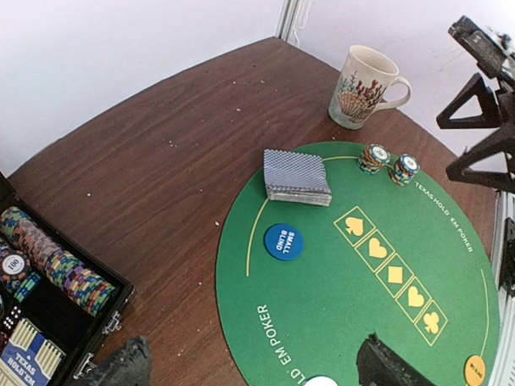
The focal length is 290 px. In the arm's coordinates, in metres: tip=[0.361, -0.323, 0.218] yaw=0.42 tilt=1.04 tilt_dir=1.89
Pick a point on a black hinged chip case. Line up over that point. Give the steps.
Black hinged chip case: at (80, 333)
Going straight down, the gripper lands at: (223, 371)
Error right in the image ≈ -0.153 m
Error up in the image ≈ 0.019 m
Image right, in the arm's axes = (cos(yaw), sin(yaw)) = (cos(0.42), sin(0.42)) = (0.913, 0.408)
Image up, in the arm's axes = (-sin(yaw), cos(yaw)) = (-0.408, 0.913)
Move = error right * image right + error up * image up = -0.153 * (0.913, 0.408) + 0.019 * (-0.408, 0.913) = (-0.147, -0.045) m
Target = tip + move = (0.361, -0.323) + (-0.147, -0.045) = (0.214, -0.368) m
Length of the move = sqrt((-0.147)^2 + (-0.045)^2) = 0.154 m
Lined up already (within 0.02 m)? 0.154 >= 0.02, so no
